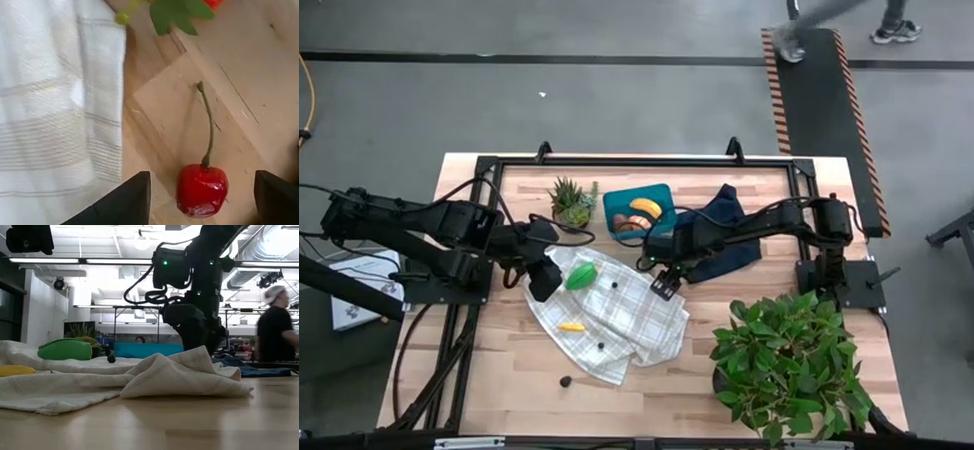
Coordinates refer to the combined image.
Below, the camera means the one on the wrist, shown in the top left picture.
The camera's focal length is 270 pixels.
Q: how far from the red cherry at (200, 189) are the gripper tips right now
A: 4 millimeters, roughly.
